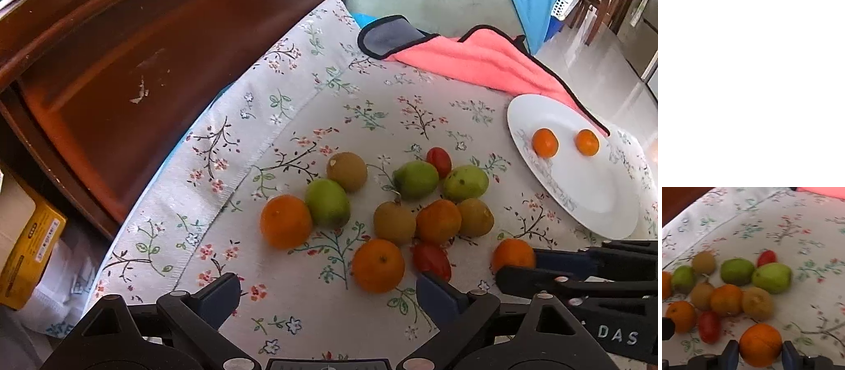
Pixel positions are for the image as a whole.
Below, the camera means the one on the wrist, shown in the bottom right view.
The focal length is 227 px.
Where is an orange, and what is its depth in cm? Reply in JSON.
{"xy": [760, 345], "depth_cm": 13.4}
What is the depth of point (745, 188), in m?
0.339
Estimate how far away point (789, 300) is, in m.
0.207
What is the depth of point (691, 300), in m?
0.224
